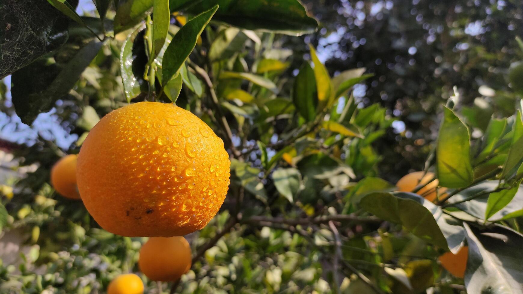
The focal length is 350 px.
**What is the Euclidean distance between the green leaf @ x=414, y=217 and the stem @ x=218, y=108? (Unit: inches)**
About 7.6 inches

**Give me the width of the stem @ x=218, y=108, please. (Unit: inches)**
About 0.2 inches

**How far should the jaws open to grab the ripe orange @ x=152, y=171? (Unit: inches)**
About 2.9 inches

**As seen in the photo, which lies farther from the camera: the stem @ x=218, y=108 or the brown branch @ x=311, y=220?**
The brown branch

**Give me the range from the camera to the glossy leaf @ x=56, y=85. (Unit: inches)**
About 8.1 inches

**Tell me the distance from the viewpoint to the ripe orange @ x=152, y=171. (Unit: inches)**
About 6.6 inches

